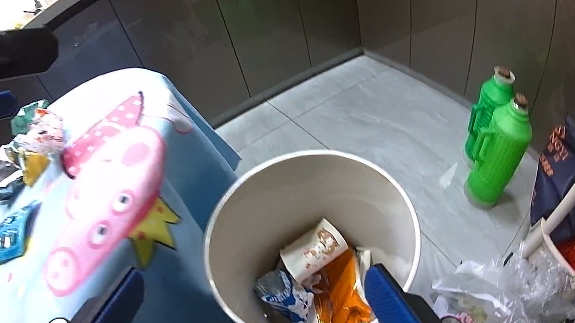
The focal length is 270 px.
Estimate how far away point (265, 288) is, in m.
0.337
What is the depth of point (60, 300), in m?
0.138
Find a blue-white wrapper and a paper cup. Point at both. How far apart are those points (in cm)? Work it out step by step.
Blue-white wrapper: at (286, 297), depth ≈ 31.8 cm
Paper cup: at (313, 252), depth ≈ 34.5 cm
Gap across the image ≈ 6.3 cm
Depth gap = 34.5 − 31.8 = 2.7 cm
Distance = √(gap across the image² + depth gap²) = √(6.3² + 2.7²) = 6.9 cm
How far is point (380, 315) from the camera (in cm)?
9.1
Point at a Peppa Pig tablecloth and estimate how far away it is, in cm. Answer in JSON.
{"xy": [108, 183], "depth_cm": 19.4}
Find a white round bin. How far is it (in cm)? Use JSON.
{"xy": [317, 179], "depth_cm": 30.9}
